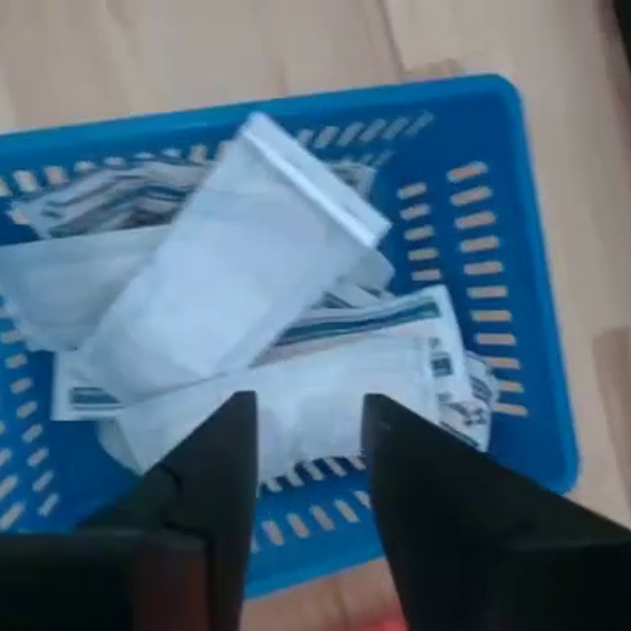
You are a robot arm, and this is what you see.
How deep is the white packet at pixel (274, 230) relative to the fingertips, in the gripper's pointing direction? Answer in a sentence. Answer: Moving straight along its axis, the tool tip reaches the level of the white packet at pixel (274, 230) after 3.4 cm.
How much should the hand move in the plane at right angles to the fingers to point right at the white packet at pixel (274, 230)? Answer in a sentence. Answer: The sideways and vertical offset from the gripper's axis to the white packet at pixel (274, 230) is 0.7 cm left and 2.8 cm up.
